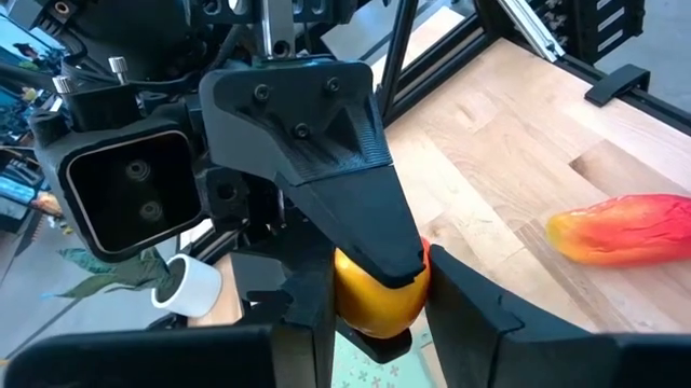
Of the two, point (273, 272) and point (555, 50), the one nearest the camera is point (273, 272).
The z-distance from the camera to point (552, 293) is 0.34 metres.
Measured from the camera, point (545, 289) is 0.34 metres away.
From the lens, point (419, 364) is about 0.37 metres away.
